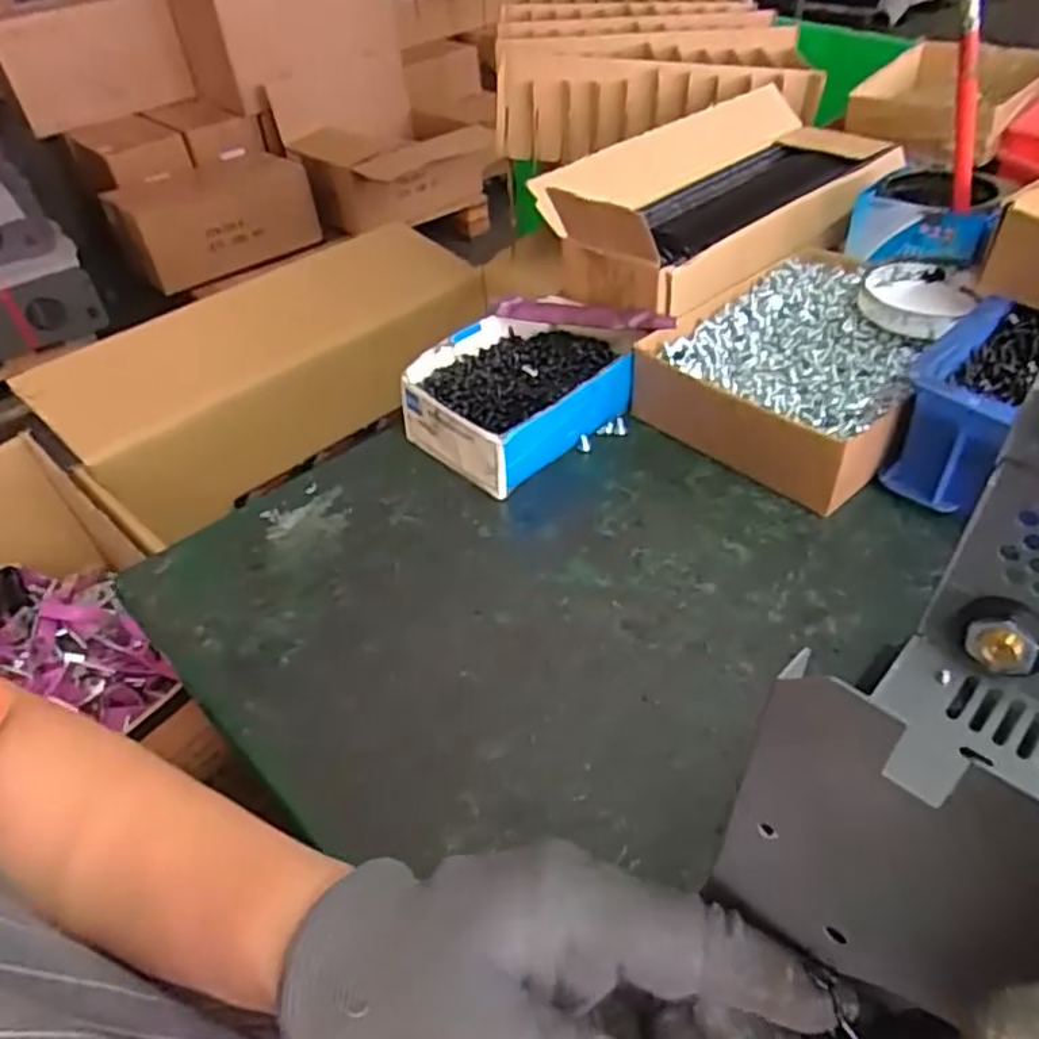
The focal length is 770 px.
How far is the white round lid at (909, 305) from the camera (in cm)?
53.6
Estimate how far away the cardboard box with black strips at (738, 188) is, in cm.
62.6
